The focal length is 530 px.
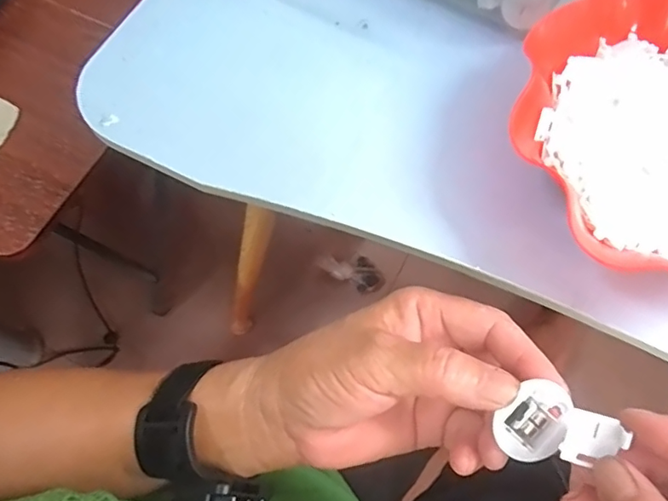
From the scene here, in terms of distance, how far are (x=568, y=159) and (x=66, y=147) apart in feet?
1.595

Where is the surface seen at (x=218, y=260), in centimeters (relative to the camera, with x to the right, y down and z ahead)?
(-21.8, 1.9, 103.1)

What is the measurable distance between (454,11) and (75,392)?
37.4 cm

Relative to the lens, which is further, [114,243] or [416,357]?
[114,243]

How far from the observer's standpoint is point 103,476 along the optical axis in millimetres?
260

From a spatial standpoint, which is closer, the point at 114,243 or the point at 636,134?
the point at 636,134

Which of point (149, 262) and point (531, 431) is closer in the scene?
point (531, 431)

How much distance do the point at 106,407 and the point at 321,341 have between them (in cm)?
11.4

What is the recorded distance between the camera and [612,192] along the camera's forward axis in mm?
332

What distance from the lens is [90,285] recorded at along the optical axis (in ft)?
3.594

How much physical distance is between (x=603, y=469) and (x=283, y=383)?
0.420 feet

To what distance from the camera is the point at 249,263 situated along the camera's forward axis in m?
0.752

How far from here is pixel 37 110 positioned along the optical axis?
0.609m

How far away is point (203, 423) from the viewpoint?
0.810ft

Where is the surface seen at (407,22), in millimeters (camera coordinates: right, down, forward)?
(59, -181, 420)

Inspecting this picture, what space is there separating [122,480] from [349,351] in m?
0.136

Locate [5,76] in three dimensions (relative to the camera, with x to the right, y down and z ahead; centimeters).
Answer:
(-36.5, -19.4, 62.5)

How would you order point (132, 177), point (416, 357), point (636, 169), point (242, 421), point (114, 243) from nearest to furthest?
point (416, 357) < point (242, 421) < point (636, 169) < point (132, 177) < point (114, 243)

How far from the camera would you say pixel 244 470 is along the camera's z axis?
251 mm

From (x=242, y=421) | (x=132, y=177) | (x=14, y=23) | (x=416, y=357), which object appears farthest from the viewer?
(x=132, y=177)

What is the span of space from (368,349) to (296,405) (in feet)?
0.132

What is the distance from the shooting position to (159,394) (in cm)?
25.4

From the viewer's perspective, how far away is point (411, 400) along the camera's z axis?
0.818 feet
